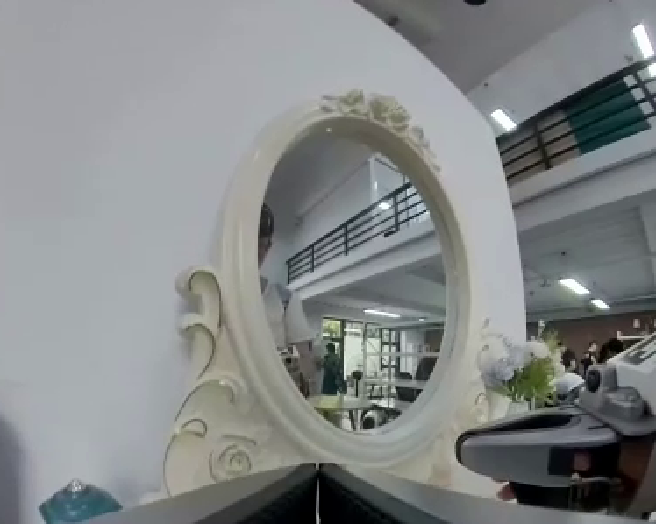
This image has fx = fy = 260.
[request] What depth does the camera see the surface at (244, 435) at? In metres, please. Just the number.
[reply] 0.259
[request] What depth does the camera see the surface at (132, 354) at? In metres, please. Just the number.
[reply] 0.288
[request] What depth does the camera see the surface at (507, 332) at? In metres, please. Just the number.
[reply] 0.688
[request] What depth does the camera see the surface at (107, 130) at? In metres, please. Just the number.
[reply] 0.364
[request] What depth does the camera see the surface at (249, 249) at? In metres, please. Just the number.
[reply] 0.330
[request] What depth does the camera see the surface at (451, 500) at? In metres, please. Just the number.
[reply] 0.058
